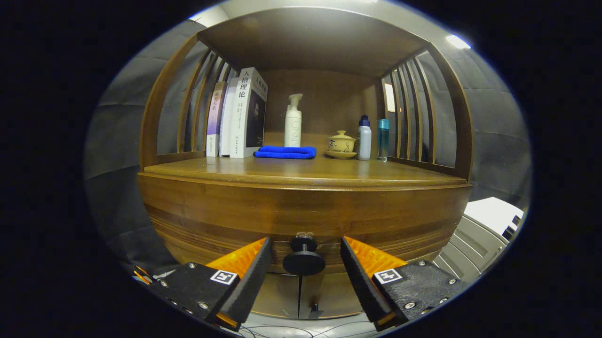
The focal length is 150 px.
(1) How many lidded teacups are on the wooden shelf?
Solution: There is one lidded teacup on the shelf.
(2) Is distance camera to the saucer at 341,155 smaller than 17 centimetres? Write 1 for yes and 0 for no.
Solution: 0
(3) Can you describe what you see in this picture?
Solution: My two gripper fingers are in front of a wooden cabinet with a dark round knob, and its open shelf holds books, bottles, a blue cloth and a lidded teacup.
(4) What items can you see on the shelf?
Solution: Books, a white pump bottle, a blue cloth, a lidded teacup on a saucer, and two other bottles.
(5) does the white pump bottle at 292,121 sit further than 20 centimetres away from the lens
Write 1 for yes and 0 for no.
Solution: 1
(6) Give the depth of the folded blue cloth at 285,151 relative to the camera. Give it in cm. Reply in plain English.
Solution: The distance from the camera to the folded blue cloth at 285,151 is 35.3 centimetres.
